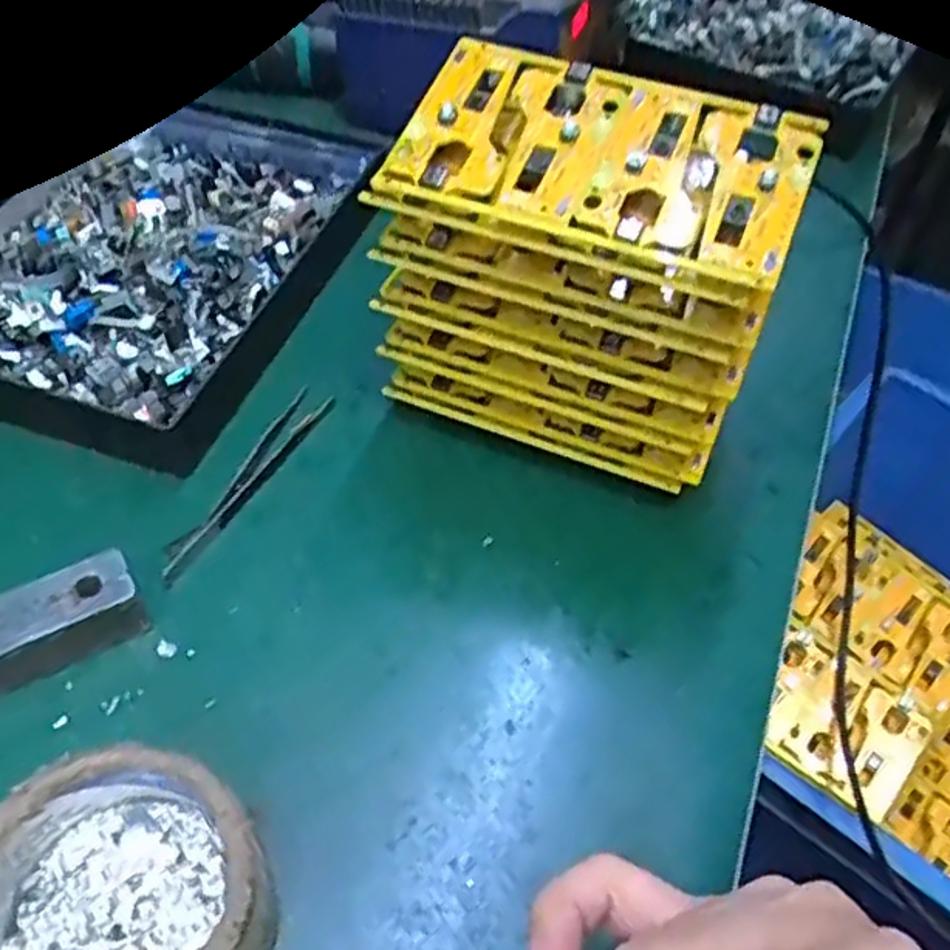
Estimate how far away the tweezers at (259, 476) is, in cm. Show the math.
Edges: (330, 397), (163, 584)
Real size across the line of sight ≈ 11.0 cm
Size in pixels = √((330 − 163)² + (584 − 397)²) = 251 px
Focal length ≈ 910 px
Distance from the camera = focal length × real size ÷ size in pixels = 910 × 11.0 ÷ 251 = 39.9 cm
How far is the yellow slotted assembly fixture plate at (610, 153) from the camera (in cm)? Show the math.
Edges: (406, 124), (799, 215)
Real size across the line of sight ≈ 14.1 cm
Size in pixels = √((799 − 406)² + (215 − 124)²) = 403 px
Distance from the camera = focal length × real size ÷ size in pixels = 910 × 14.1 ÷ 403 = 31.8 cm
